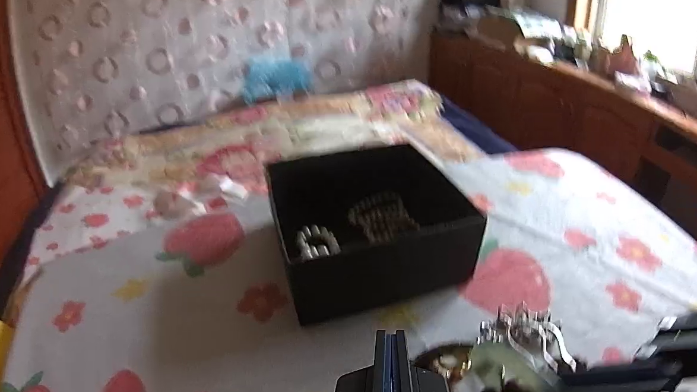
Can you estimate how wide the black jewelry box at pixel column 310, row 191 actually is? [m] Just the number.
0.146
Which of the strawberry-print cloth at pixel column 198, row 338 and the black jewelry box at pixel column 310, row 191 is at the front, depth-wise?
strawberry-print cloth
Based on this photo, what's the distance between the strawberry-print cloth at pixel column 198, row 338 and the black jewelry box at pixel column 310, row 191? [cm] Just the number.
14.8
